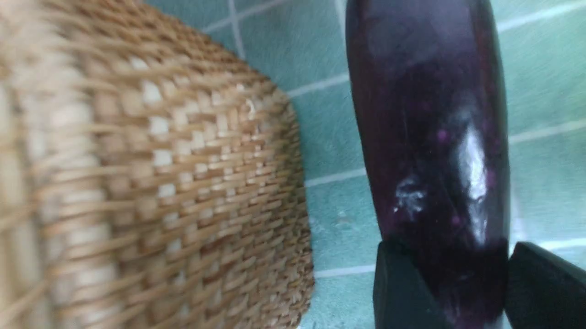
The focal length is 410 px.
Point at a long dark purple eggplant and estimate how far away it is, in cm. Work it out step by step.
Position in the image: (430, 137)
Opposite edges: (367, 171), (508, 152)
Apparent size = sqrt((508 - 367)**2 + (171 - 152)**2) = 142 px
True size ~ 3.4 cm
Depth = focal length * true size / apparent size = 410 * 3.4 / 142 = 9.8 cm
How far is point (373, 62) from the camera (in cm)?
10.1
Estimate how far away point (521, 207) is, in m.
0.16
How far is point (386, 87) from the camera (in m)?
0.10
